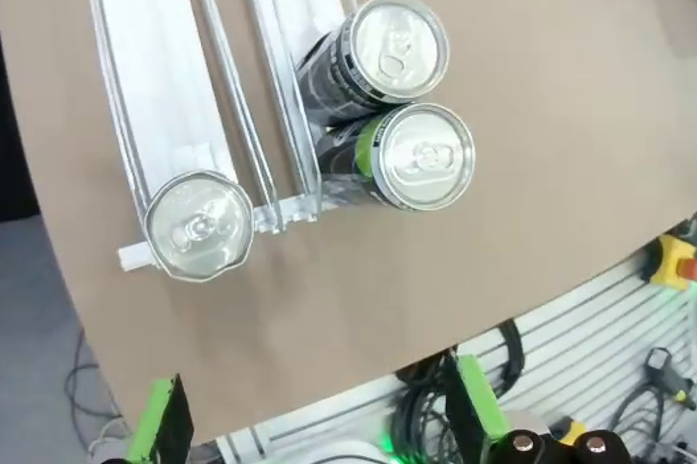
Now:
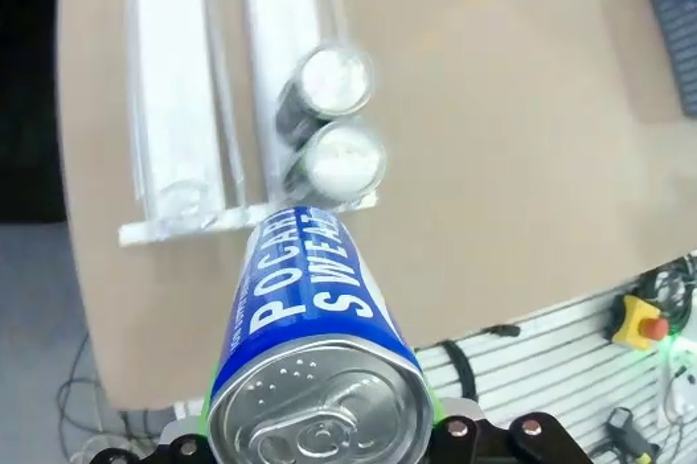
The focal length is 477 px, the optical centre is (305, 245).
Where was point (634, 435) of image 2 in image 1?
[670, 374]
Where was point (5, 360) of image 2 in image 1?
[6, 359]
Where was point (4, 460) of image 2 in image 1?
[23, 461]
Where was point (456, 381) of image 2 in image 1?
[503, 344]
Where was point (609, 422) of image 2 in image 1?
[647, 363]
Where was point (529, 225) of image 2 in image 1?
[584, 181]
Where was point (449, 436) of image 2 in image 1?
on the gripper
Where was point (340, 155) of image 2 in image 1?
[417, 152]
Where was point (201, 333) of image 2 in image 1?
[237, 360]
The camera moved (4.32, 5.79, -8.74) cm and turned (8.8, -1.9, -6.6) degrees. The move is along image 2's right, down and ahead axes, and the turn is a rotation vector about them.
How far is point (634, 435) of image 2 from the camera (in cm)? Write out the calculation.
Same point in image 1: (670, 374)
Lens distortion: too large to triangulate
Depth by eye: about 67.2 cm
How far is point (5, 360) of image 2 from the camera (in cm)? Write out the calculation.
Same point in image 1: (6, 359)
Lens distortion: too large to triangulate
Depth by eye: about 121.4 cm
